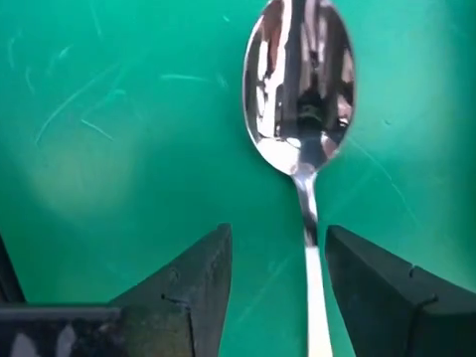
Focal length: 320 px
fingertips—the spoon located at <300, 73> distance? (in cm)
5.3
